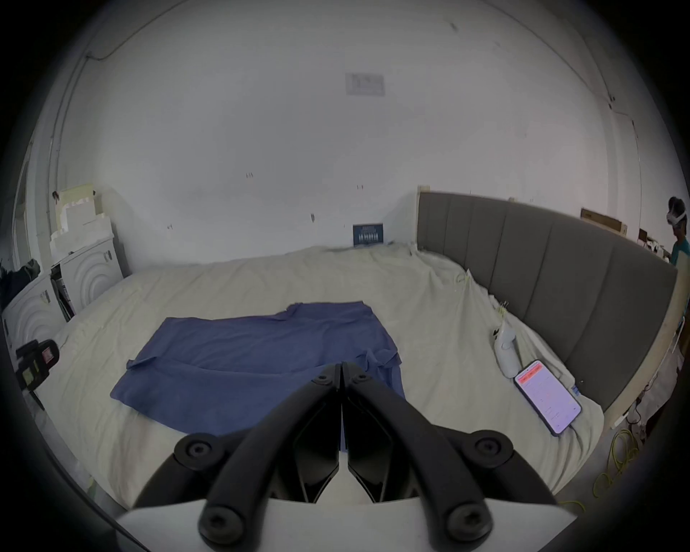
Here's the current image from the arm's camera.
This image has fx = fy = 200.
depth from camera for pixel (262,179)
[a] 98.3 cm
[b] 163.2 cm

[a] 98.3 cm

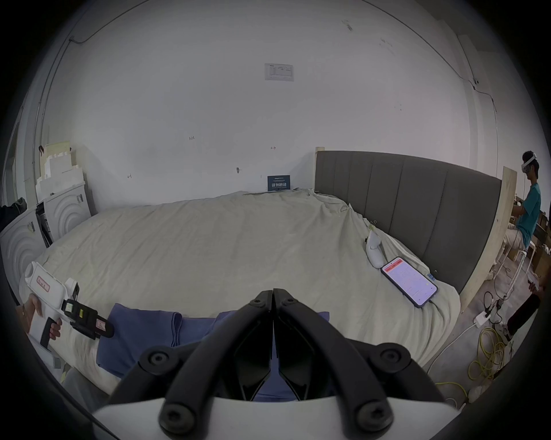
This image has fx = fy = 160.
depth from camera for pixel (179,277)
[a] 37.4 cm
[b] 55.4 cm

[a] 37.4 cm

